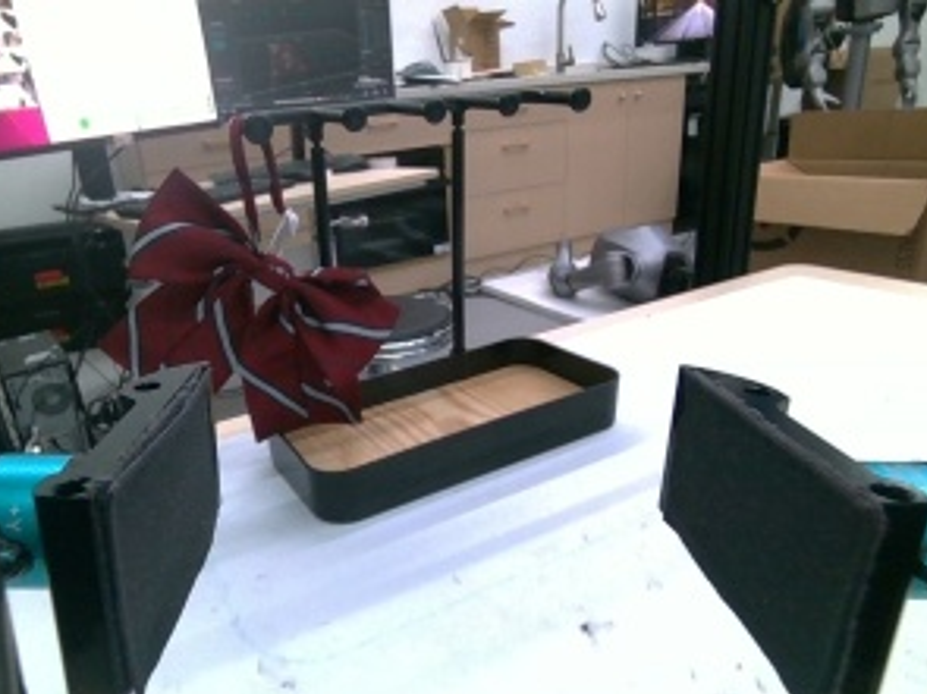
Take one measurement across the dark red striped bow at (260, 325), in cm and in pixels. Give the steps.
Actual span ≈ 12.0 cm
Edges: (131, 258), (359, 377)
Span in pixels = √((359 - 131)² + (377 - 258)²) = 257 px
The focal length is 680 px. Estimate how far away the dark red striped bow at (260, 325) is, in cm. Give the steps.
Depth = focal length · actual span / span in pixels = 680 · 12.0 / 257 = 31.8 cm
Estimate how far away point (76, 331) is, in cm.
264.7
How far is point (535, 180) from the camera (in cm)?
310.9
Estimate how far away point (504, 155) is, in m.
2.995
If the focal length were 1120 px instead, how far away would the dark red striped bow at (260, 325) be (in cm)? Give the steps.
Depth = focal length · actual span / span in pixels = 1120 · 12.0 / 257 = 52.3 cm
